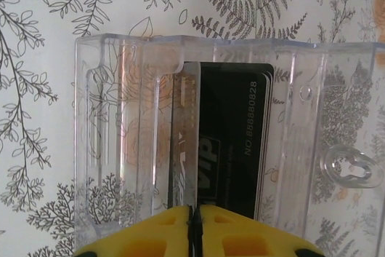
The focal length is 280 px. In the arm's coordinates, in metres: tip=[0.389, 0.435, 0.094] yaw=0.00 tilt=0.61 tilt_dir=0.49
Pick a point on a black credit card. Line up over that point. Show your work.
Black credit card: pixel (236, 139)
Where the gripper would land: (121, 157)
Error right in the picture ~ 0.023 m
Error up in the picture ~ 0.021 m
Picture right, in the arm's axes = (cos(yaw), sin(yaw)) = (cos(0.00), sin(0.00)) = (1.000, 0.000)
Picture up, in the arm's axes = (-sin(yaw), cos(yaw)) = (0.000, 1.000)
Move = error right * picture right + error up * picture up = 0.023 * (1.000, 0.000) + 0.021 * (0.000, 1.000) = (0.023, 0.021) m
Target = tip + move = (0.389, 0.435) + (0.023, 0.021) = (0.412, 0.456) m
Distance to move = sqrt(0.023**2 + 0.021**2) = 0.031 m
Already lined up (within 0.02 m)? 0.031 >= 0.02, so no
